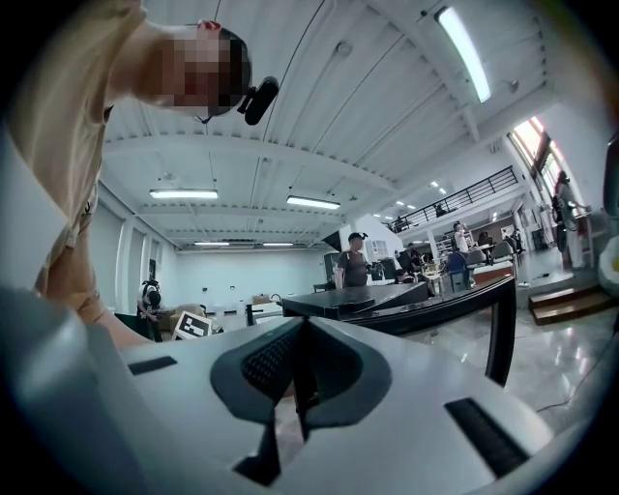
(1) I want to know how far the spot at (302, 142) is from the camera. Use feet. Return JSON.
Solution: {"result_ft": 6.0}
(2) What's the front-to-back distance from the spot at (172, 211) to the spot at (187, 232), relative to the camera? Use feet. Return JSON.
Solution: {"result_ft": 3.9}
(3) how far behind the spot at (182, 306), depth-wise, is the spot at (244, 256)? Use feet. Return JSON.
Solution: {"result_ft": 5.2}
